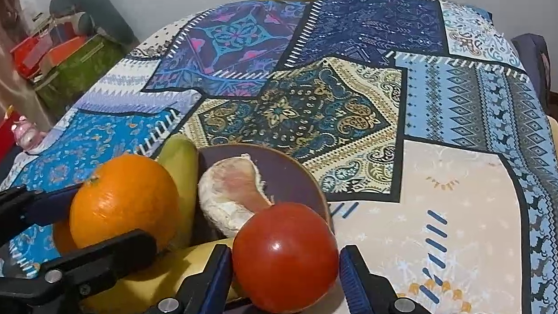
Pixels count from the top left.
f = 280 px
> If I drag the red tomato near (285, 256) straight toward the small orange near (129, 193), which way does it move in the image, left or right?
left
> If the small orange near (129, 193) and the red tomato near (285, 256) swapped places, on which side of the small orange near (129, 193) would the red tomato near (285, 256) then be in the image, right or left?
left
